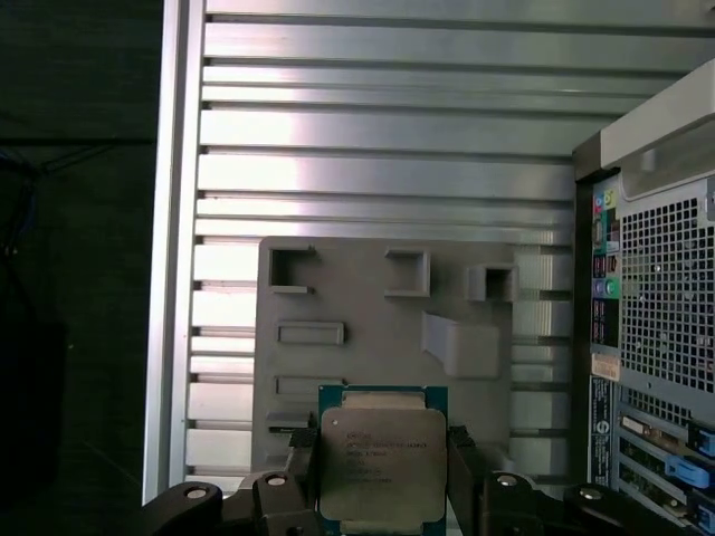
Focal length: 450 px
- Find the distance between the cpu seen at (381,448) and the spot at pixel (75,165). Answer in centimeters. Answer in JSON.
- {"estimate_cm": 140.6}
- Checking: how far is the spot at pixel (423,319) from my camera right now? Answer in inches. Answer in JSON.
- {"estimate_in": 14.8}
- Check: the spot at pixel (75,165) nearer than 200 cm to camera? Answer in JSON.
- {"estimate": true}
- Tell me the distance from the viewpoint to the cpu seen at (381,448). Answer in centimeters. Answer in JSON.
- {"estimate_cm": 14.9}
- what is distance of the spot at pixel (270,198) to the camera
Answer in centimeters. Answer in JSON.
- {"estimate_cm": 38.9}
